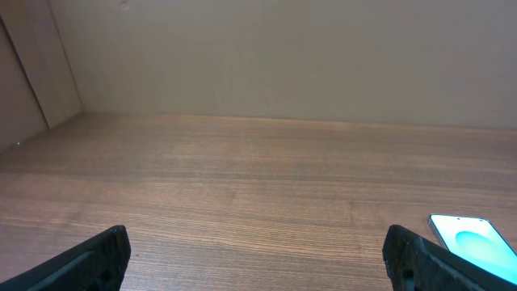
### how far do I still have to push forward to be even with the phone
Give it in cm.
15.9 cm.

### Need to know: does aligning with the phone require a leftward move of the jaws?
Nope.

